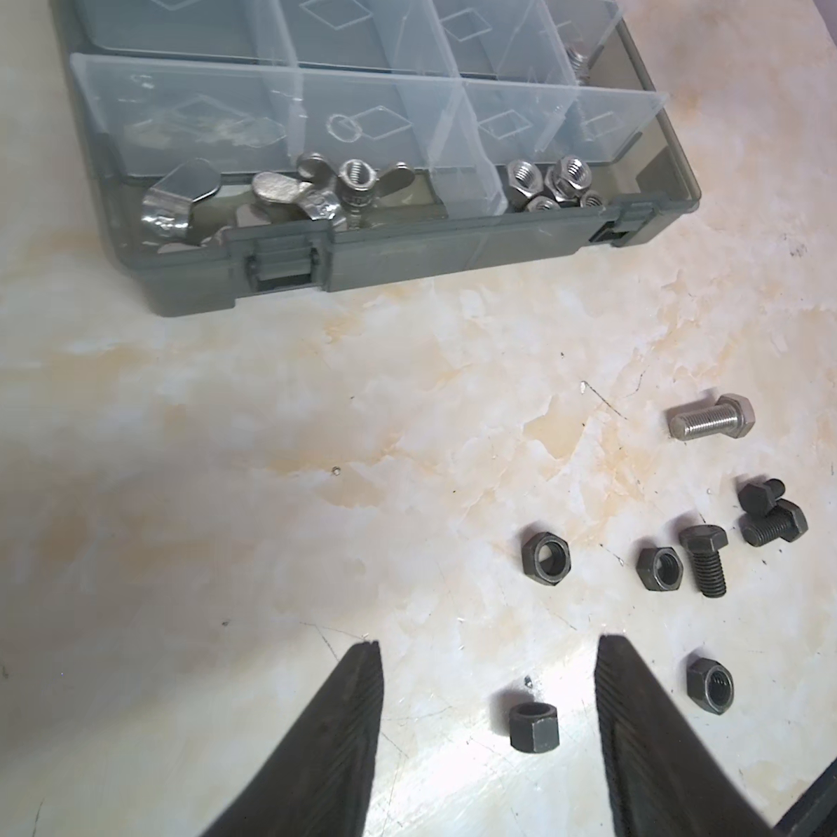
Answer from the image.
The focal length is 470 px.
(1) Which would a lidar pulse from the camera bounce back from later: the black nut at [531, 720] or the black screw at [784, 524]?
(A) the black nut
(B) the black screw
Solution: B
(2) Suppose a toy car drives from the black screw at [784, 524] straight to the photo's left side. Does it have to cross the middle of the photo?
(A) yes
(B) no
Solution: A
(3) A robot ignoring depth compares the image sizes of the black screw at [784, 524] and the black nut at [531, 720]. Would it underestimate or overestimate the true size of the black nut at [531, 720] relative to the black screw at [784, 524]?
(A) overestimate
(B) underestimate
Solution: A
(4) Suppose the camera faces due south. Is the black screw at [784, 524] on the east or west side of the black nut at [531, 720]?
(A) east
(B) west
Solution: B
